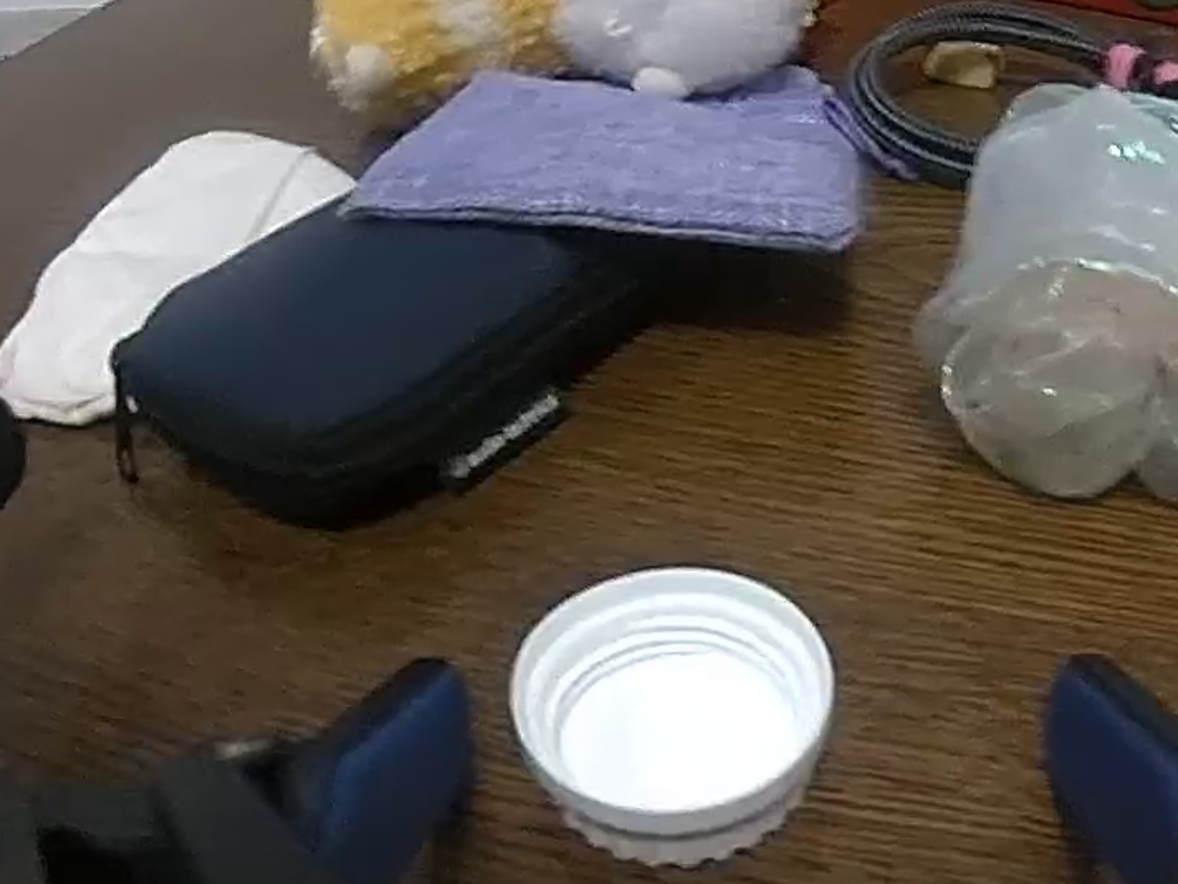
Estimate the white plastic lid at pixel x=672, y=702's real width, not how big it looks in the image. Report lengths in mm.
Approximately 40 millimetres.
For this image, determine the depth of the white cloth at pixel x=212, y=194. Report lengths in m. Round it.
0.28 metres or so.
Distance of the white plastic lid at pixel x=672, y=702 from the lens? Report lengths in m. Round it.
Its depth is about 0.15 metres.
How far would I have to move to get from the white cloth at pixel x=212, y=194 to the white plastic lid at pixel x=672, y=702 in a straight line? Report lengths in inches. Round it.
Close to 8 inches.
